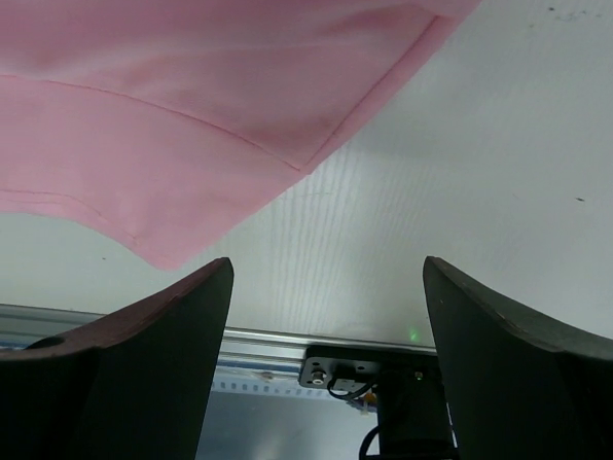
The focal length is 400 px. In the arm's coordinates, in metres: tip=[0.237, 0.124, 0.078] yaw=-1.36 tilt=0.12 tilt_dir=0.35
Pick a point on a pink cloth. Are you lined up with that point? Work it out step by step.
Pink cloth: pixel (172, 95)
Going straight down, the gripper lands at: (330, 158)
Error right in the picture ~ -0.068 m
Error up in the picture ~ 0.034 m
Picture right, in the arm's axes = (cos(yaw), sin(yaw)) = (cos(-1.36), sin(-1.36)) = (0.209, -0.978)
Picture up, in the arm's axes = (-sin(yaw), cos(yaw)) = (0.978, 0.209)
Move = error right * picture right + error up * picture up = -0.068 * (0.209, -0.978) + 0.034 * (0.978, 0.209) = (0.019, 0.074) m
Target = tip + move = (0.237, 0.124) + (0.019, 0.074) = (0.256, 0.198) m
Distance to move = sqrt(0.019**2 + 0.074**2) = 0.076 m
Lined up (within 0.02 m)? 0.076 >= 0.02, so no
